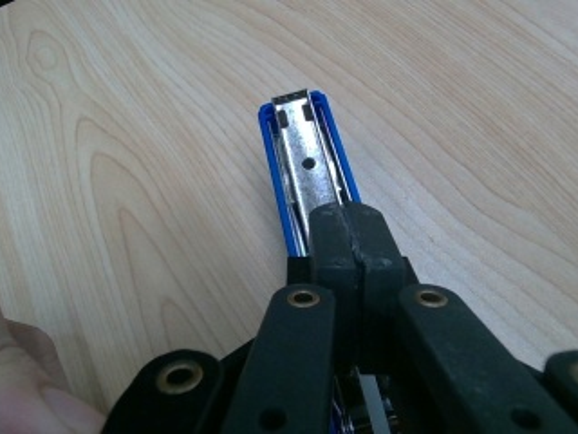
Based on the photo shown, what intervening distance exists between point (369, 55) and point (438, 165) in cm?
7.4

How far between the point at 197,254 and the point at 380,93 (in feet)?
0.360

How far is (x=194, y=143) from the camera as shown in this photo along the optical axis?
18.7 centimetres

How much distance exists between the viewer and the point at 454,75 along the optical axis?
0.588 ft

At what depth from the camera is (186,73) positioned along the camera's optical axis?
8.36 inches

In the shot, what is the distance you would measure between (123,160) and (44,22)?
5.69 inches

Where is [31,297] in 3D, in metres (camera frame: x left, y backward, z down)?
(0.103, -0.163, 0.032)

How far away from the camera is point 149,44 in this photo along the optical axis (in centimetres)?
23.0

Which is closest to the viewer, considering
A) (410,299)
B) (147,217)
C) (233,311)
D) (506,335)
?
(410,299)

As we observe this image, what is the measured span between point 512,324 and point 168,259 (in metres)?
0.128

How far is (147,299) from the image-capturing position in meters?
0.153

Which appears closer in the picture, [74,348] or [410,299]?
[410,299]

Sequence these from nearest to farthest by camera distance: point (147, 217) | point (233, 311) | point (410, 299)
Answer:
1. point (410, 299)
2. point (233, 311)
3. point (147, 217)

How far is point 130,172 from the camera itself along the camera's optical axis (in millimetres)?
185

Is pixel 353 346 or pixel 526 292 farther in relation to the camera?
pixel 526 292

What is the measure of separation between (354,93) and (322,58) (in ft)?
0.099

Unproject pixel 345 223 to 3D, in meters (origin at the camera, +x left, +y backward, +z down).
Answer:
(-0.014, -0.092, 0.001)

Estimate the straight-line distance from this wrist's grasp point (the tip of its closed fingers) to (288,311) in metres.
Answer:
0.049

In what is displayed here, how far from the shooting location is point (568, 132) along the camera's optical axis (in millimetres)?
154

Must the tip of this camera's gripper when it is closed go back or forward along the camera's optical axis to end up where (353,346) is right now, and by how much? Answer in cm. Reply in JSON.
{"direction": "back", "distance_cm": 3.3}

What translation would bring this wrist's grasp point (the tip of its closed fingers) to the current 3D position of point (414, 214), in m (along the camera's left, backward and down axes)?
(-0.033, -0.038, -0.007)

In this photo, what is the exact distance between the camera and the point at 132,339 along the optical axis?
0.147 metres

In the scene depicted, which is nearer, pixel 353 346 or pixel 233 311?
pixel 353 346

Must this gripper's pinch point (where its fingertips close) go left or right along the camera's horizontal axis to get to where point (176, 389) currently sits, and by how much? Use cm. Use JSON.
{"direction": "left", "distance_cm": 3.1}

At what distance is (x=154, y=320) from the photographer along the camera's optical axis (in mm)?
149

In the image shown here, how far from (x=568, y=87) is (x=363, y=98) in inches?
3.52

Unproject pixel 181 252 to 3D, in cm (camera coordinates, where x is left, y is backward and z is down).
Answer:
(4.3, -16.0, 1.4)
